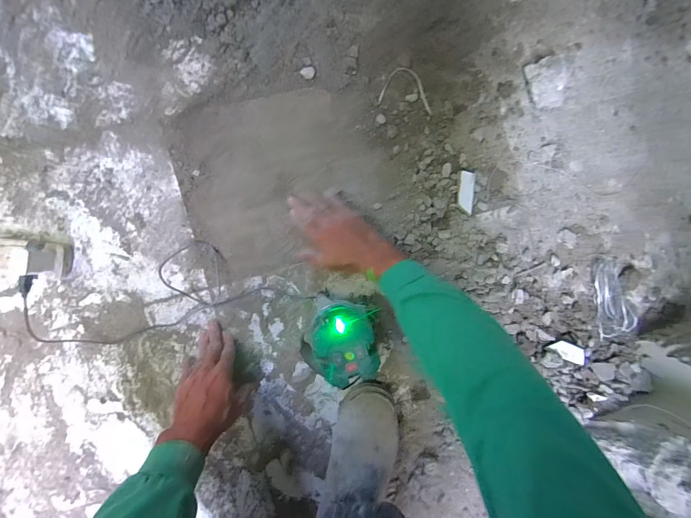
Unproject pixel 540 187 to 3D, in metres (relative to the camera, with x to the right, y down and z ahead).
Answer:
(0.387, -0.142, 0.633)

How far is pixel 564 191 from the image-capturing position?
63.7 centimetres

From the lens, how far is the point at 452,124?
0.612m

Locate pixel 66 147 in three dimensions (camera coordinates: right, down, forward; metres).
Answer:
(-0.463, -0.186, 0.530)

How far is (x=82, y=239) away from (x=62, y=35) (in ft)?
1.127

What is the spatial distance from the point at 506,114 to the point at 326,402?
65.2 centimetres

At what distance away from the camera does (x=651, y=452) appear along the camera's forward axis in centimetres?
53.3

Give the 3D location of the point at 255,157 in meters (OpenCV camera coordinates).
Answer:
(-0.161, -0.183, 0.571)

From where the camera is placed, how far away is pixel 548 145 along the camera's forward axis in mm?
633

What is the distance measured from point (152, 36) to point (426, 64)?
1.602 feet

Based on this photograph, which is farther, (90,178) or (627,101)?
(627,101)

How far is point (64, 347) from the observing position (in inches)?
21.05

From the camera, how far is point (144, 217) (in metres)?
0.544

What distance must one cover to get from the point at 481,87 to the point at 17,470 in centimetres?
107.6

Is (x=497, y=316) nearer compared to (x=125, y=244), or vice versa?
(x=125, y=244)

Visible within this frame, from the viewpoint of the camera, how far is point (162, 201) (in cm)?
54.4

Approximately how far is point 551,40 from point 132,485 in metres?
0.994

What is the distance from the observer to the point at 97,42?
53.8 cm

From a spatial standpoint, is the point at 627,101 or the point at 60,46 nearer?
the point at 60,46

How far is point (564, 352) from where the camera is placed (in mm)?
597

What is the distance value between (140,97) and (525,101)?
2.333 ft
